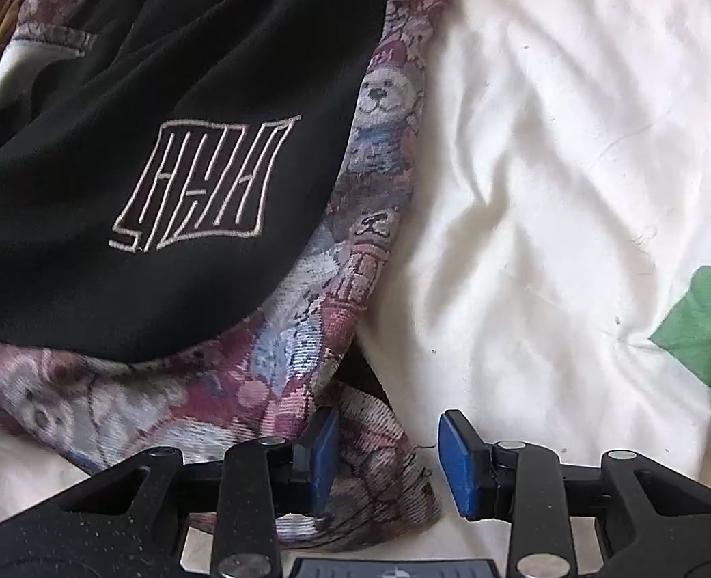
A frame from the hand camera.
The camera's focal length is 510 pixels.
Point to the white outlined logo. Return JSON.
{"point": [201, 185]}
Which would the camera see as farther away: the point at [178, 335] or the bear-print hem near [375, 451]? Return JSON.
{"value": "point at [178, 335]"}
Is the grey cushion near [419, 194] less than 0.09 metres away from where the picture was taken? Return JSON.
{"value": null}
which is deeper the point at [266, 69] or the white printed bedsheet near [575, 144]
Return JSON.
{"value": "point at [266, 69]"}
